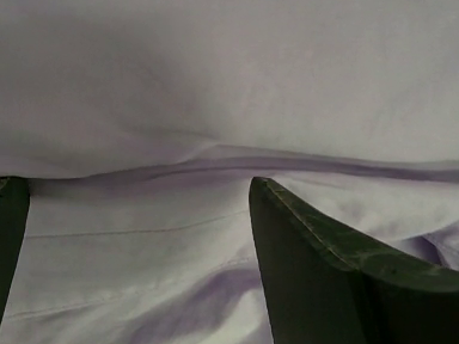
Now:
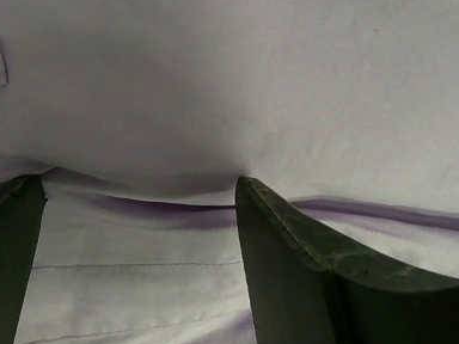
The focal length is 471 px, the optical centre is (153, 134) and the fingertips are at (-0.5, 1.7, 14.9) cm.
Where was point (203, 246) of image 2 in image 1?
[152, 213]
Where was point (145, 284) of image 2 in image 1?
[95, 254]
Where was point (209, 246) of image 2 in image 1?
[157, 212]
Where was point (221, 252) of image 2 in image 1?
[169, 218]
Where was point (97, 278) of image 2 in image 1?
[46, 250]
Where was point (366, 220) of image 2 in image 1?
[309, 171]
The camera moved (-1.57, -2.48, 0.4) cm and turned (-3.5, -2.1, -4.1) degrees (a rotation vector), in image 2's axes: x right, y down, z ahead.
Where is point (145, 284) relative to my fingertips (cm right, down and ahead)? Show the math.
In image 1: (95, 254)
Lens distortion: small
With the camera's turn undone = (95, 254) rotated by (3.5, 2.1, 4.1) degrees = (106, 220)
Disparity in y = 220 - 284 = -64 px
Pixels from centre = 220 - 134 = 86 px
Depth = (focal length * move down - pixels from centre * move ahead) / disparity = (471 * (-2.48) - 86 * 0.4) / (-64) = (-1168.08 - 34.4) / (-64) = -1202.48 / (-64) = 18.8 cm
Right of the camera = (x - centre x) * depth / focal length = (145 - 153) * 18.8 / 471 = -0.3 cm
Down from the camera = (y - centre y) * depth / focal length = (284 - 134) * 18.8 / 471 = 6.0 cm
From the fingertips = (right, down, depth) - fingertips = (-0.3, 6.0, 18.8) - (-0.5, 1.7, 14.9) = (0.2, 4.3, 3.9) cm
Between the fingers? no
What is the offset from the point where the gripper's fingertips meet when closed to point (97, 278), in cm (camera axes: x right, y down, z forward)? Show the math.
In image 1: (46, 250)
Lens distortion: small
With the camera's turn undone = (46, 250) rotated by (3.5, 2.1, 4.1) degrees = (58, 212)
Disparity in y = 212 - 278 = -66 px
Pixels from centre = 212 - 134 = 78 px
Depth = (focal length * move down - pixels from centre * move ahead) / disparity = (471 * (-2.48) - 78 * 0.4) / (-66) = (-1168.08 - 31.2) / (-66) = -1199.28 / (-66) = 18.2 cm
Right of the camera = (x - centre x) * depth / focal length = (97 - 153) * 18.2 / 471 = -2.2 cm
Down from the camera = (y - centre y) * depth / focal length = (278 - 134) * 18.2 / 471 = 5.6 cm
From the fingertips = (right, down, depth) - fingertips = (-2.2, 5.6, 18.2) - (-0.5, 1.7, 14.9) = (-1.7, 3.9, 3.3) cm
Between the fingers? no
